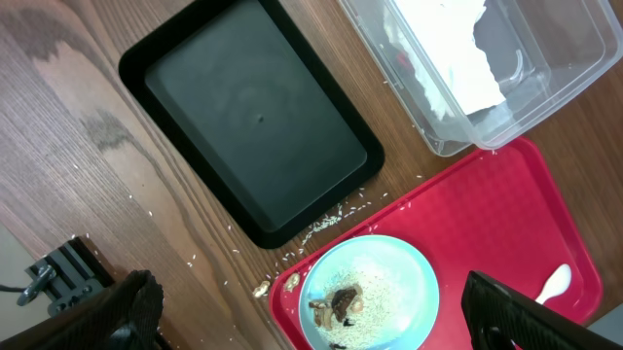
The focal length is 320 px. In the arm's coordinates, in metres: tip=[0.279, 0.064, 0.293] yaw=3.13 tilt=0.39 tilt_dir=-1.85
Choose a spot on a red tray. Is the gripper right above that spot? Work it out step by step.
Red tray: at (485, 222)
Going straight down, the gripper lands at: (285, 182)
Error right in the picture ~ 0.275 m
Error up in the picture ~ -0.056 m
Picture right, in the arm's axes = (cos(yaw), sin(yaw)) = (cos(3.13), sin(3.13)) = (-1.000, 0.012)
Picture up, in the arm's axes = (-sin(yaw), cos(yaw)) = (-0.012, -1.000)
Move = error right * picture right + error up * picture up = 0.275 * (-1.000, 0.012) + (-0.056) * (-0.012, -1.000) = (-0.274, 0.059) m
New position = tip + move = (0.279, 0.064) + (-0.274, 0.059) = (0.005, 0.123) m
Distance to move = sqrt((-0.274)**2 + 0.059**2) = 0.280 m
Lined up (within 0.02 m)? 0.280 >= 0.02, so no
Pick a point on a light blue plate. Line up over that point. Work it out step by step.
Light blue plate: at (392, 253)
Going straight down, the gripper lands at: (285, 182)
Error right in the picture ~ 0.142 m
Error up in the picture ~ -0.095 m
Picture right, in the arm's axes = (cos(yaw), sin(yaw)) = (cos(3.13), sin(3.13)) = (-1.000, 0.012)
Picture up, in the arm's axes = (-sin(yaw), cos(yaw)) = (-0.012, -1.000)
Move = error right * picture right + error up * picture up = 0.142 * (-1.000, 0.012) + (-0.095) * (-0.012, -1.000) = (-0.141, 0.097) m
New position = tip + move = (0.279, 0.064) + (-0.141, 0.097) = (0.138, 0.161) m
Distance to move = sqrt((-0.141)**2 + 0.097**2) = 0.171 m
Lined up already (within 0.02 m)? 0.171 >= 0.02, so no
